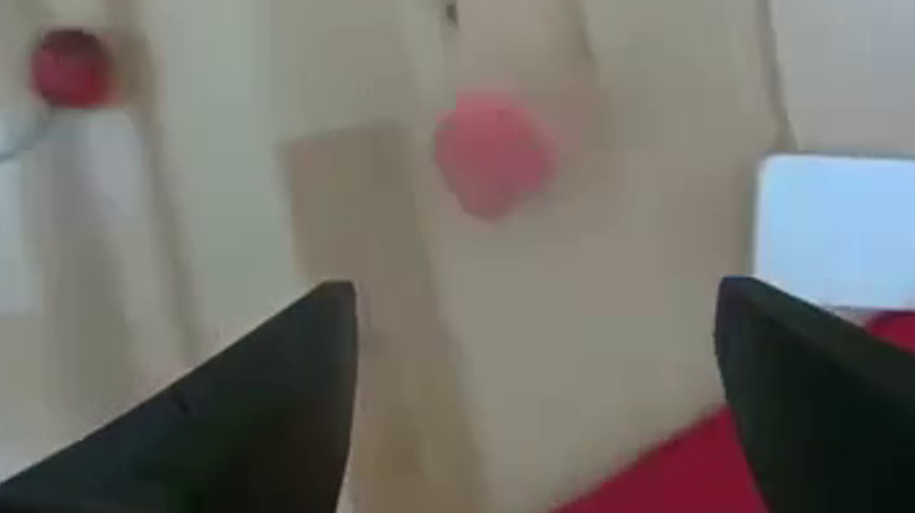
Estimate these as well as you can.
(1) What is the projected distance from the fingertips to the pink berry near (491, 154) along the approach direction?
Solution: 110 millimeters
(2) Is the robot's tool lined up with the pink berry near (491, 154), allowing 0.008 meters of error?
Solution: No
